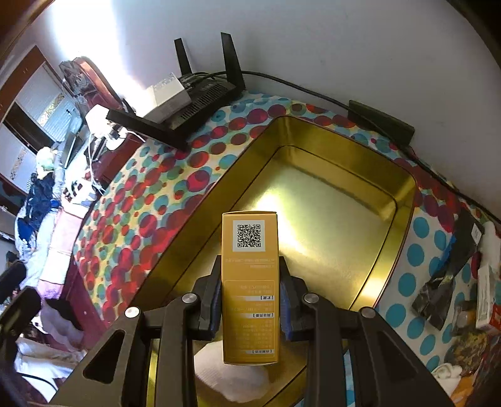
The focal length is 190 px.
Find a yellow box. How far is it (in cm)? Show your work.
Location: (249, 242)
Edge pixels: (222, 287), (279, 287)
Size in the image = 279 - 222 = 57 px
Physical size ~ 2.8 cm
Distance = focal length * physical size / size in the image = 190 * 2.8 / 57 = 9.3 cm
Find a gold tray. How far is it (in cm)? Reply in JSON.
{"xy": [341, 201], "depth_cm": 18.0}
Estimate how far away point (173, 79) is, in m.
0.258
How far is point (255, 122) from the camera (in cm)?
25.3
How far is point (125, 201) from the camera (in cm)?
25.7
